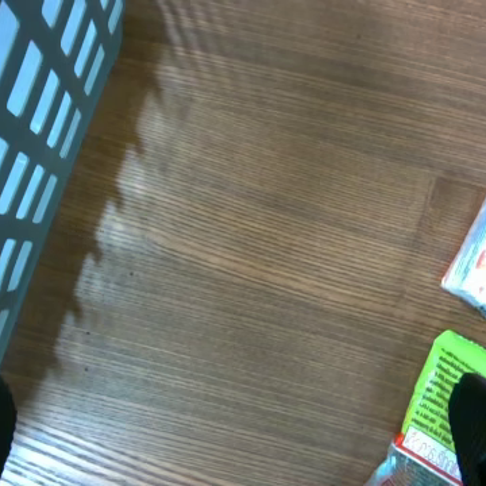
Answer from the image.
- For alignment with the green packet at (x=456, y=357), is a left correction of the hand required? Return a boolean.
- false
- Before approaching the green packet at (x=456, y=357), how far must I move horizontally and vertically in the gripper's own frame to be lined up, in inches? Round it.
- The gripper should go 5 inches right and 4 inches down.
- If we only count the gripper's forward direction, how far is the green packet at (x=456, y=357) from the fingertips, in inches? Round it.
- I'd say 5 inches.
